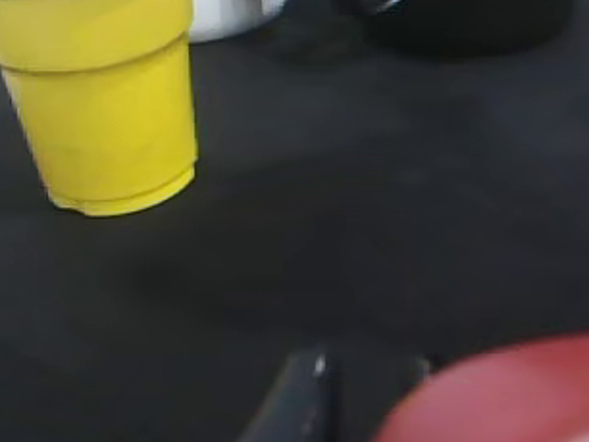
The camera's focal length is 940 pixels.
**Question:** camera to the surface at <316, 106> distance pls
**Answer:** ~33.9 cm.

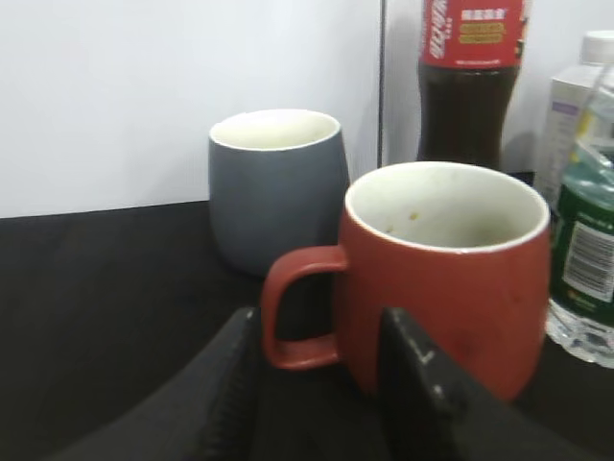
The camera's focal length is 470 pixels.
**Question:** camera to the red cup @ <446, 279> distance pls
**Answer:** ~15.7 cm.

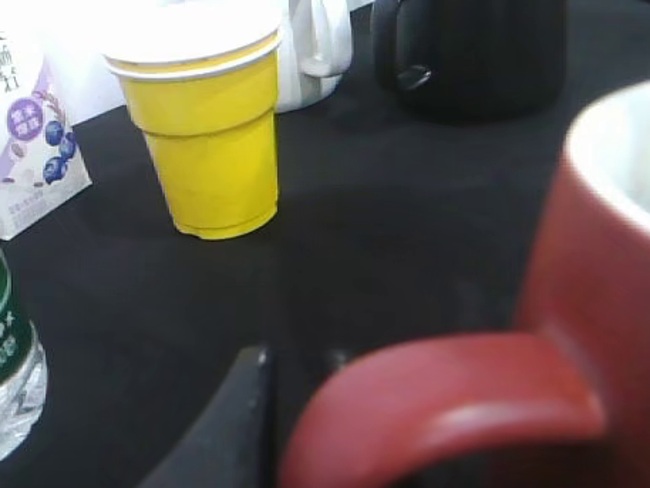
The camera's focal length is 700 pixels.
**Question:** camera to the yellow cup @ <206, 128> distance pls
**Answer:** ~25.9 cm.

